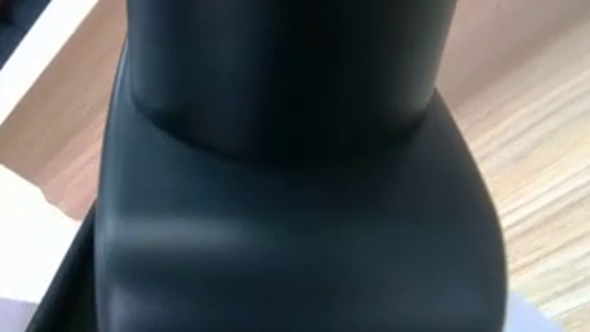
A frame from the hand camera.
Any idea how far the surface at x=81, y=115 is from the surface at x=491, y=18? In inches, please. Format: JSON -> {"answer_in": 11.9}
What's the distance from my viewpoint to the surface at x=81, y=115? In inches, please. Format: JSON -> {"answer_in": 19.3}
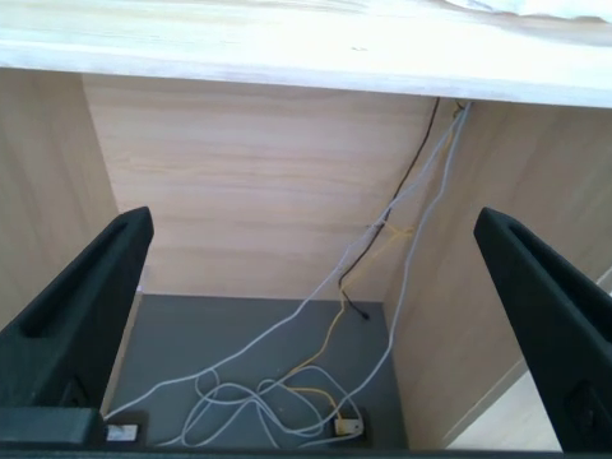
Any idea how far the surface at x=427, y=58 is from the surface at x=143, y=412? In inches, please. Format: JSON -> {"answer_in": 42.9}
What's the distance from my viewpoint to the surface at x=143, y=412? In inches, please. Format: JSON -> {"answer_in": 42.4}
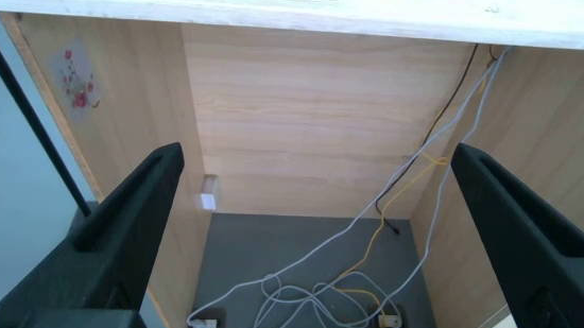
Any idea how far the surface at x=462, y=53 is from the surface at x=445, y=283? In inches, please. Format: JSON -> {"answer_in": 26.2}
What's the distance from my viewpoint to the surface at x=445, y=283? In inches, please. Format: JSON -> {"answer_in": 42.4}
